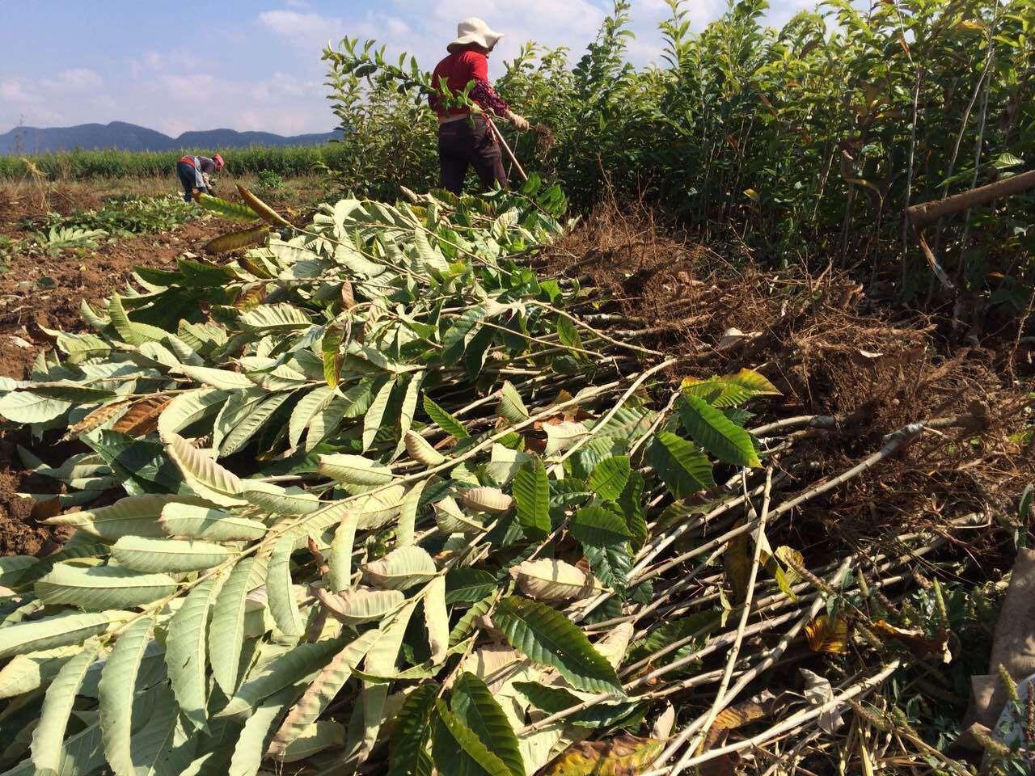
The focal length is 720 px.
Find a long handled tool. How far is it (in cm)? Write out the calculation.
Position in the image: (506, 147)
Edges: (484, 114), (525, 179)
Apparent size = √((525 - 484)² + (179 - 114)²) = 77 px
Actual size ≈ 47.7 cm
Distance from the camera = focal length · actual size / apparent size = 720 · 47.7 / 77 = 446.0 cm
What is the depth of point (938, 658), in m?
1.982
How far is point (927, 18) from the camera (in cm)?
283.3
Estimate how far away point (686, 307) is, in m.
2.649
